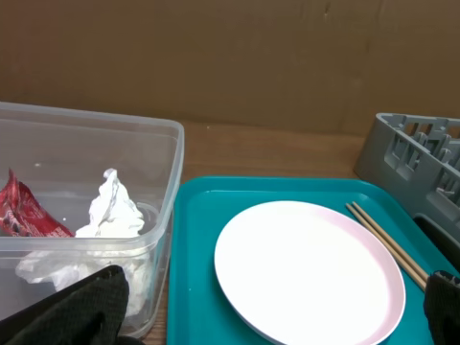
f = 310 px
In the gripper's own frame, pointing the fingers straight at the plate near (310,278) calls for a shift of 0.033m to the right and 0.158m down.
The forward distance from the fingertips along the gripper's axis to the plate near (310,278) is 0.161m.
